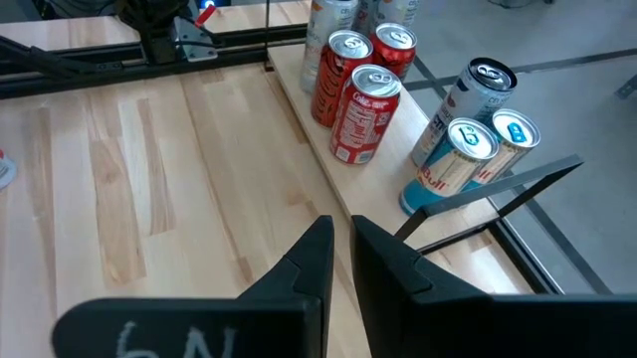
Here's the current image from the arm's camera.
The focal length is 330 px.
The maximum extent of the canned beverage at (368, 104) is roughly 12.4 cm.
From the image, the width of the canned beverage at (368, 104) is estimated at 6.0 cm.
